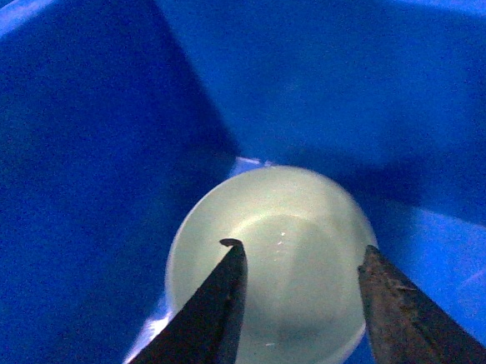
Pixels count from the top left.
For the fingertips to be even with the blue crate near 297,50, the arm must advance 141 mm.
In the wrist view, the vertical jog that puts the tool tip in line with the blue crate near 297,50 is 36 mm up.
